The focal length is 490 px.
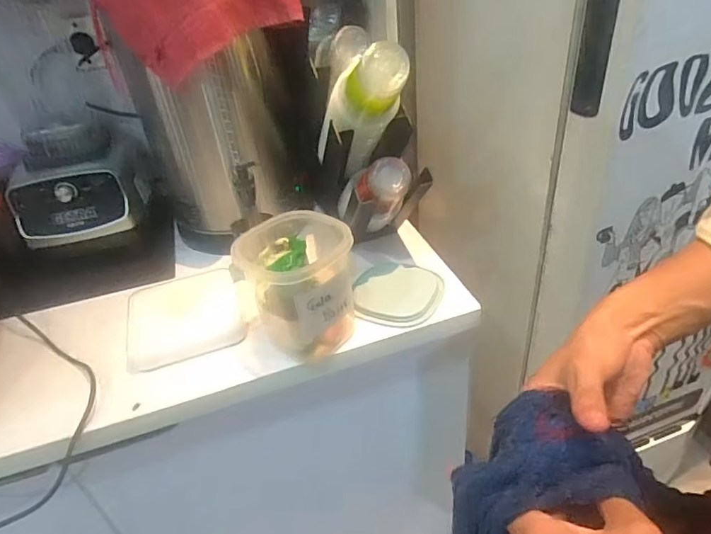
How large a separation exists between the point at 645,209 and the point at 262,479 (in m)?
0.776

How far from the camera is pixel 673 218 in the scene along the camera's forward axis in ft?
2.541

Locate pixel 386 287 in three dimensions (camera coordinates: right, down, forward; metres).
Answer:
(0.049, 0.031, 0.761)

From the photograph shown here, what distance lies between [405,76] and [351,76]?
0.091 m

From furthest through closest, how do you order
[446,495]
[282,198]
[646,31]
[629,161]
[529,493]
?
1. [446,495]
2. [282,198]
3. [629,161]
4. [646,31]
5. [529,493]

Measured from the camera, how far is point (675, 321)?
37.7 centimetres

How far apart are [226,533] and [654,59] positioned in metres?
1.036

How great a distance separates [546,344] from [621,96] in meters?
0.423

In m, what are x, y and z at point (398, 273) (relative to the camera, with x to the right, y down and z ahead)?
(0.070, 0.011, 0.786)

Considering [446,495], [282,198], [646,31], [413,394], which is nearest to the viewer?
[646,31]

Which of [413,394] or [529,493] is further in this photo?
[413,394]

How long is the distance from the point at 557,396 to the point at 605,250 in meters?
0.484

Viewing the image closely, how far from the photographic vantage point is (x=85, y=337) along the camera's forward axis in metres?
0.743

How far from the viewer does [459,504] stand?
1.112ft

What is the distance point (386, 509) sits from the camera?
105.0cm

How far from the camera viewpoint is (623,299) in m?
0.387

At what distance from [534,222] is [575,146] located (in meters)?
0.340

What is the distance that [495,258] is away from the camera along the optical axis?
1.006m

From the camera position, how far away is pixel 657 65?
0.605 m

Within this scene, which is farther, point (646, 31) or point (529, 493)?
point (646, 31)

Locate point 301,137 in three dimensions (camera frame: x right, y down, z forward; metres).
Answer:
(-0.100, -0.242, 0.925)

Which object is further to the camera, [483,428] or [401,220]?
[483,428]

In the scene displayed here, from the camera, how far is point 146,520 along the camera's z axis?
31.96 inches
